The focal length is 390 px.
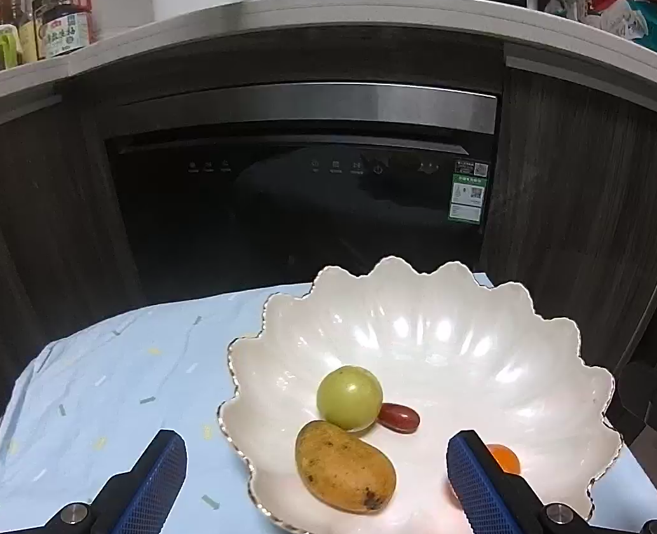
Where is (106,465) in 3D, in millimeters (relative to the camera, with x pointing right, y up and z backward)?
(-176, -149, -241)

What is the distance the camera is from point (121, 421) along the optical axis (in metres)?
0.28

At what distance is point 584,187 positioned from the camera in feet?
1.40

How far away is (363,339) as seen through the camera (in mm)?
342

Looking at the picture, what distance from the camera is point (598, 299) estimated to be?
49.6 cm

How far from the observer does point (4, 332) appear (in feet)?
1.38

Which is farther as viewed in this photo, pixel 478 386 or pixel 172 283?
pixel 172 283

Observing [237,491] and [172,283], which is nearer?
[237,491]

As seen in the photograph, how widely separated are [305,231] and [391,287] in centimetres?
23.6

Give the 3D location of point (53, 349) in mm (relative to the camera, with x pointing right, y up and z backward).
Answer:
(-310, -80, -354)

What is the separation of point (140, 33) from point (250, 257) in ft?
1.27

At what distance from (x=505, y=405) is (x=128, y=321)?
39.4 cm

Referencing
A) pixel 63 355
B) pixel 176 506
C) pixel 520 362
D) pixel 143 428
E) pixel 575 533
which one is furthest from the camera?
pixel 63 355

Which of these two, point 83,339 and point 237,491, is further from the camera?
point 83,339

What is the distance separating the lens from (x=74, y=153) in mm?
536

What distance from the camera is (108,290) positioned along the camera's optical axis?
0.66m

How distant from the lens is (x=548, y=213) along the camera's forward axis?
1.516 feet

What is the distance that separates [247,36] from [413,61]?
0.21 m

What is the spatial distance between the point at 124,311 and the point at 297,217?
0.42 meters

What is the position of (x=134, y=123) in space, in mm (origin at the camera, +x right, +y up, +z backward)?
(-292, 233, -523)

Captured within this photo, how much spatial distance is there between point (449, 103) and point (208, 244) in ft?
1.38

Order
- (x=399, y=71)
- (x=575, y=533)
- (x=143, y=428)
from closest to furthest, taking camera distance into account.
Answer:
(x=575, y=533), (x=143, y=428), (x=399, y=71)

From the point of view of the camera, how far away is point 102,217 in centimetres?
61.5
